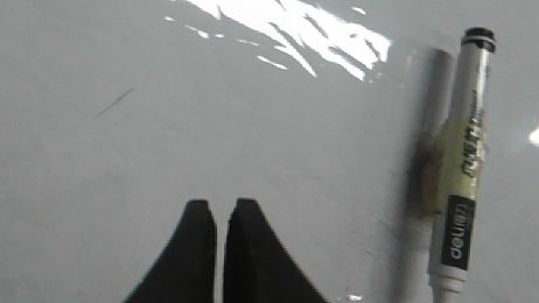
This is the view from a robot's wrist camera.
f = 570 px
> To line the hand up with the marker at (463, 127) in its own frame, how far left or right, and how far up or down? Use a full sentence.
Move the gripper 104 millimetres to the right and 35 millimetres down.
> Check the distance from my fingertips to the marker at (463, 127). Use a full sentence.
From the end effector fingertips to the marker it is 167 millimetres.
